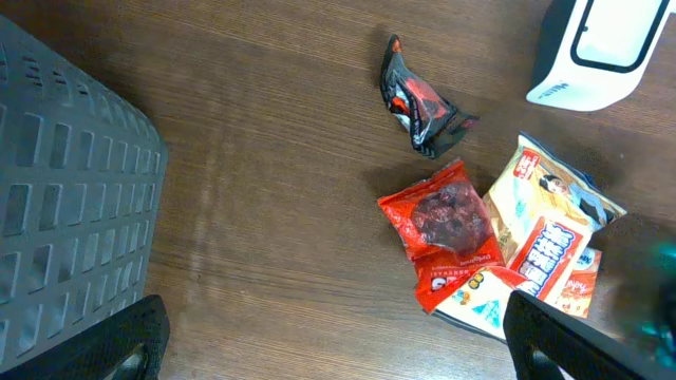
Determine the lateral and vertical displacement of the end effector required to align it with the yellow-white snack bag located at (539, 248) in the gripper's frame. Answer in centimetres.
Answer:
right 20.4, then down 13.3
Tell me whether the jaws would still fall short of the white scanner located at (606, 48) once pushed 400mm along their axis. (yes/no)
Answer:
no
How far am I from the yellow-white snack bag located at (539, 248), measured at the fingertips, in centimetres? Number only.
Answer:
32.4
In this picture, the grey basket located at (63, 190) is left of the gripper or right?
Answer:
left
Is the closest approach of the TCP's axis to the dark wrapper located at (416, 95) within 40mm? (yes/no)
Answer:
no
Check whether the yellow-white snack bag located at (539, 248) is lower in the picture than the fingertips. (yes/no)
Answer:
no
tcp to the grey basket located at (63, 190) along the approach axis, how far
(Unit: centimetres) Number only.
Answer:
11.3
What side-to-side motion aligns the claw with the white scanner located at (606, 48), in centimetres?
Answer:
right 26.3
